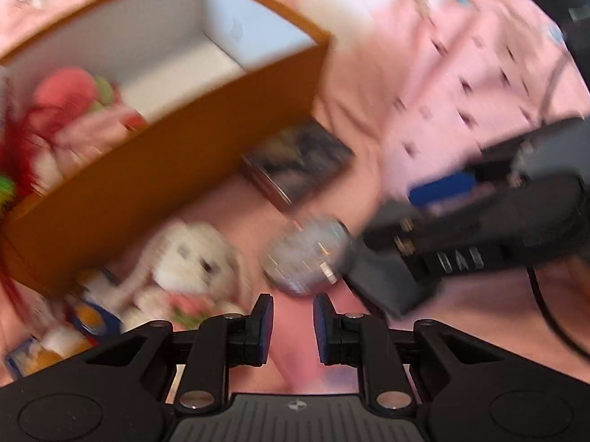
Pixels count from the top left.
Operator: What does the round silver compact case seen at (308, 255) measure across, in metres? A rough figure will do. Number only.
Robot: 0.07
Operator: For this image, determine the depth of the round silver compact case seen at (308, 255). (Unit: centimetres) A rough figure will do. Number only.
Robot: 24
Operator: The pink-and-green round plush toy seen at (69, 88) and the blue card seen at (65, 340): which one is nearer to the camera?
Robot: blue card
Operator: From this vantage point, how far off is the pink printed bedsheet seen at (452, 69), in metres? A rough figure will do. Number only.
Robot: 0.26
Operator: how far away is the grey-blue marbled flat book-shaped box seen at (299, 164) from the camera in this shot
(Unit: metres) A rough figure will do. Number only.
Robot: 0.29
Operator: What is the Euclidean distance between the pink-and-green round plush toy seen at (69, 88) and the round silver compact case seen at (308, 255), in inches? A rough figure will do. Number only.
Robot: 11
